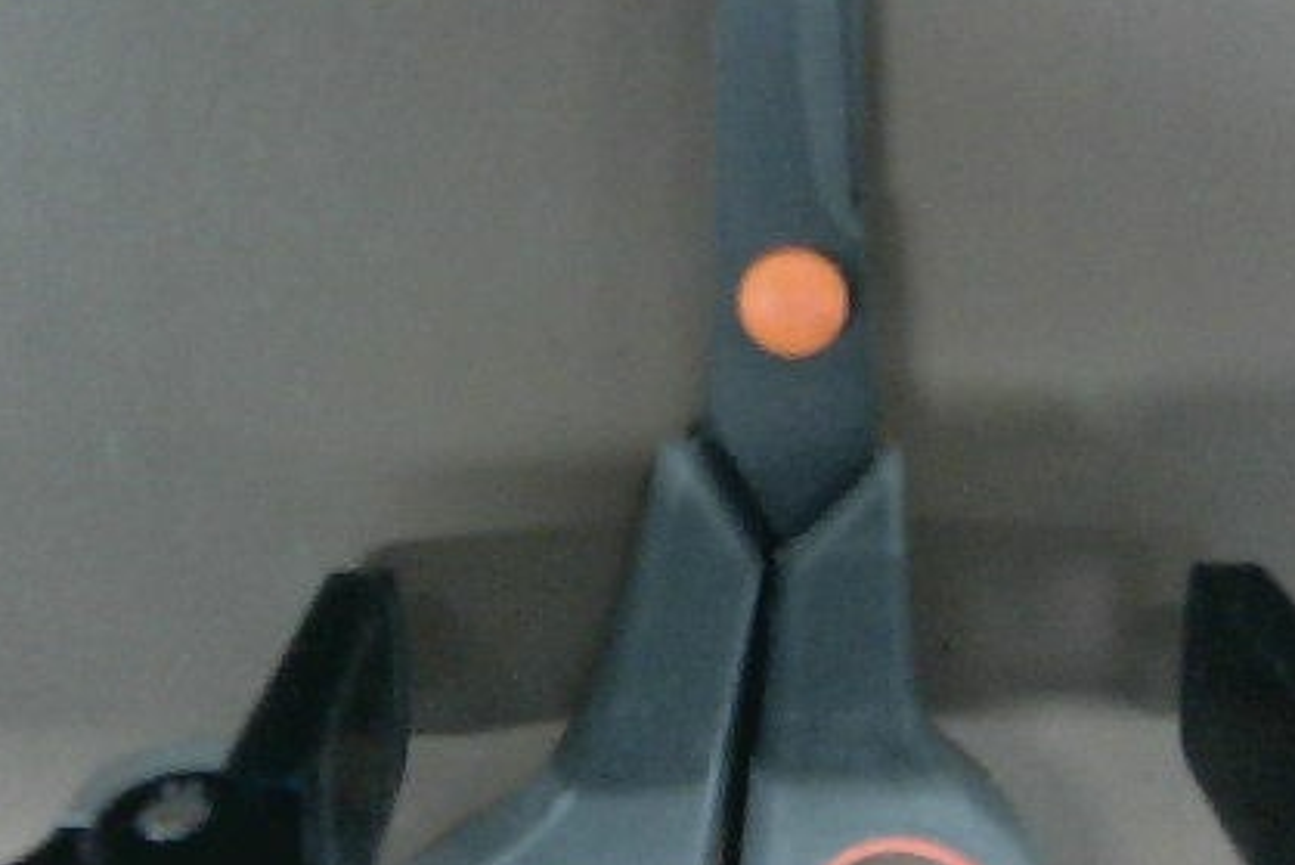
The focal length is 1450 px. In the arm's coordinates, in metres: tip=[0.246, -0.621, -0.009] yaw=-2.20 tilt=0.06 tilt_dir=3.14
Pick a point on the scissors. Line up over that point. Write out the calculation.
Scissors: pixel (751, 751)
Going straight down, the gripper lands at: (795, 604)
Offset right in the picture ≈ -0.006 m
Offset up in the picture ≈ -0.007 m
Picture right, in the arm's axes = (cos(yaw), sin(yaw)) = (cos(-2.20), sin(-2.20)) = (-0.589, -0.808)
Picture up, in the arm's axes = (-sin(yaw), cos(yaw)) = (0.808, -0.589)
Move = offset right × picture right + offset up × picture up = -0.006 × (-0.589, -0.808) + (-0.007) × (0.808, -0.589) = (-0.002, 0.009) m
Goal = tip + move = (0.246, -0.621) + (-0.002, 0.009) = (0.244, -0.612) m
Distance to move = √((-0.002)² + 0.009²) = 0.009 m
Lined up already (within 0.02 m)? 0.009 < 0.02, so yes
